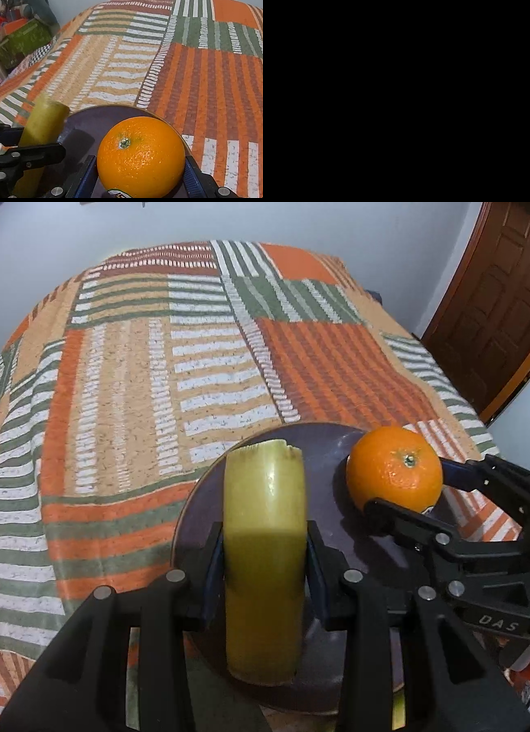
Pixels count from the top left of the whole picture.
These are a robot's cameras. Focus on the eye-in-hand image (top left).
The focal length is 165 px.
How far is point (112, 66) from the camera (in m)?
0.262
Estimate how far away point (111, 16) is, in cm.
32.6
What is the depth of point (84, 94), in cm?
23.7
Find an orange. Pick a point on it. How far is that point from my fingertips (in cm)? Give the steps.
Where the fingertips would meet: at (140, 164), depth ≈ 12.9 cm
Orange: at (141, 159), depth ≈ 9.2 cm
Forward = object depth − fingertip depth = 9.2 − 12.9 = -3.7 cm
Right of the fingertips ≈ 0.0 cm
Down from the fingertips ≈ -1.3 cm
Total distance = √(forward² + right² + down²) = √((-3.7)² + 0.0² + (-1.3)²) = 3.9 cm
